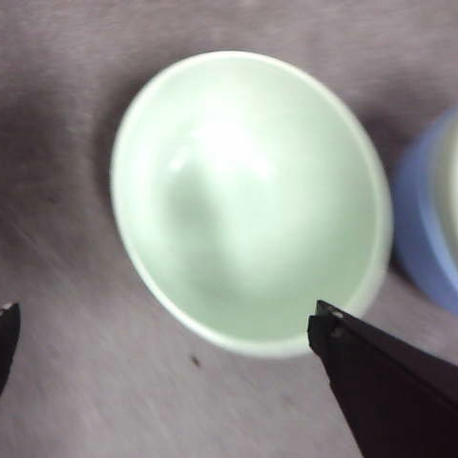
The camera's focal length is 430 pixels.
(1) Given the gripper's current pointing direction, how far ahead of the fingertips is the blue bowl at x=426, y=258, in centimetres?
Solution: 10.7 centimetres.
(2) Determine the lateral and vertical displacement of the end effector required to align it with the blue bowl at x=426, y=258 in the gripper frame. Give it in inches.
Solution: 5.7 inches right; 1.1 inches down.
